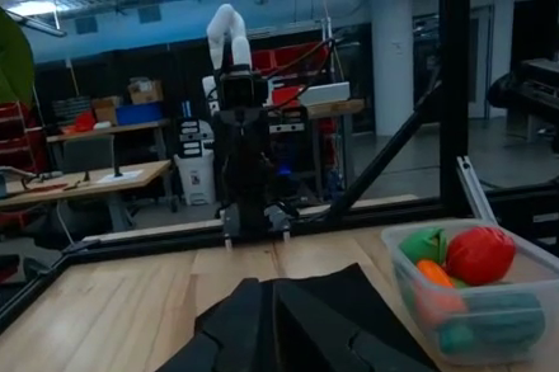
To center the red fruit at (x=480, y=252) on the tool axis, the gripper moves 23.6 cm to the right and 10.3 cm down.
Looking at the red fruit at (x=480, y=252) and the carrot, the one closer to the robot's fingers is the carrot.
